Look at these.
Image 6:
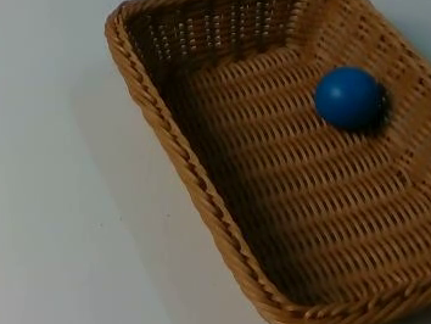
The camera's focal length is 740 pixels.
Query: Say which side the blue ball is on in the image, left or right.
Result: Right.
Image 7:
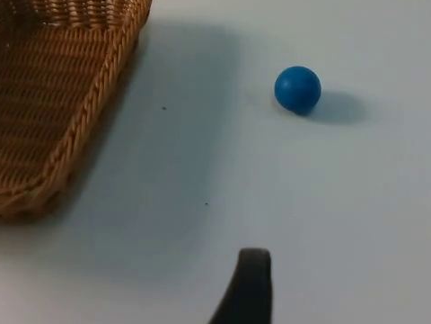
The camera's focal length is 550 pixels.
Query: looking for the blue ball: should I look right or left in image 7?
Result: Right.
